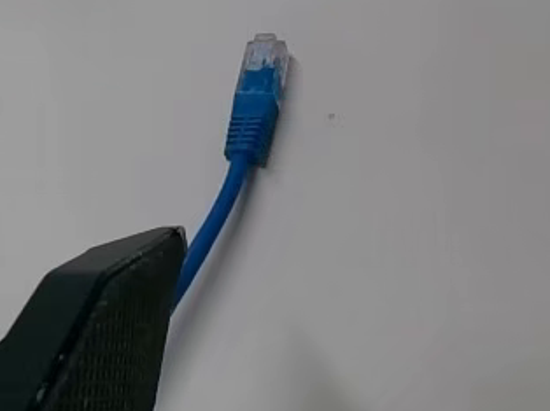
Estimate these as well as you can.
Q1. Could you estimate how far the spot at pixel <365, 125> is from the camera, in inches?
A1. The spot at pixel <365, 125> is at a depth of 7.4 in.

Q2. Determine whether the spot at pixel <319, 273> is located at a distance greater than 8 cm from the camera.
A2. Yes

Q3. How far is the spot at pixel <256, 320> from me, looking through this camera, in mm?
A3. The distance between the lens and the spot at pixel <256, 320> is 160 mm.

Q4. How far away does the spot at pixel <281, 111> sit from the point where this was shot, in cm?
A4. The estimated depth of the spot at pixel <281, 111> from the camera is 19.4 cm.

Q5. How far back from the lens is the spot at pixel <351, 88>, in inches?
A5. The spot at pixel <351, 88> lies at roughly 7.7 in from the camera.

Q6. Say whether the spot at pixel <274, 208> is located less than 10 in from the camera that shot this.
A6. Yes

